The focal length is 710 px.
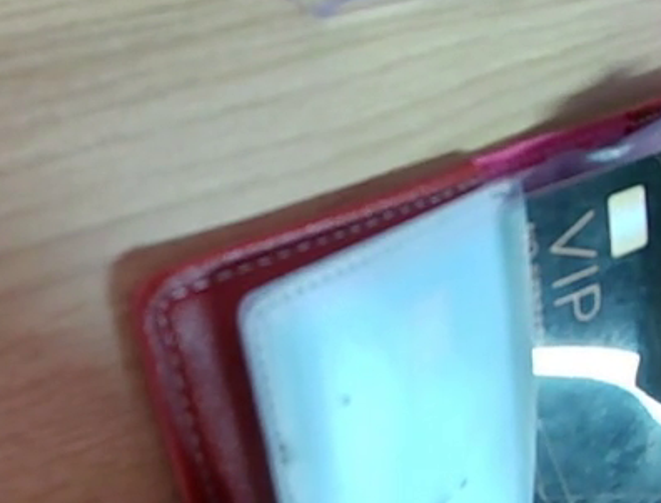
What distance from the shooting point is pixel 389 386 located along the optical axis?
0.326 ft

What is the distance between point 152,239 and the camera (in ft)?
0.277

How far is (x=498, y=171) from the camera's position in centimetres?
11.0

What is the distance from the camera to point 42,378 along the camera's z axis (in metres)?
0.080

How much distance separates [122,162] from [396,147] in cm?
4.1

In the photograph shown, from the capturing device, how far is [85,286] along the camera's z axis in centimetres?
8.1

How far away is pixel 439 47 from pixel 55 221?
62mm

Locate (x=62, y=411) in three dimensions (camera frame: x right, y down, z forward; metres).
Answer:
(-0.033, 0.021, 0.082)

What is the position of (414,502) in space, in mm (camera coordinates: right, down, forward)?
(15, 40, 106)

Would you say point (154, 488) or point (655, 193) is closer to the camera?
point (154, 488)

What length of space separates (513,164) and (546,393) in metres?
0.040

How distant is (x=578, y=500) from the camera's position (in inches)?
5.06

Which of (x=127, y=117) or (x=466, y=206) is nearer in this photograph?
(x=127, y=117)

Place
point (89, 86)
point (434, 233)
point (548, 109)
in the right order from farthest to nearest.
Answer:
point (548, 109), point (434, 233), point (89, 86)

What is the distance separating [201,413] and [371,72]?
5.2cm

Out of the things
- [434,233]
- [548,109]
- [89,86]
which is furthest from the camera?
[548,109]

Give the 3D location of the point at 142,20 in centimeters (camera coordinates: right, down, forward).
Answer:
(-2.2, -2.7, 7.9)

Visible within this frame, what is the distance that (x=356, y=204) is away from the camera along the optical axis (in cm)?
9.9

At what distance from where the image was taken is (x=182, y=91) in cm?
8.3

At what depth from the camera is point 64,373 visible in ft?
0.266

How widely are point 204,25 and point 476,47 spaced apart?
0.156 feet
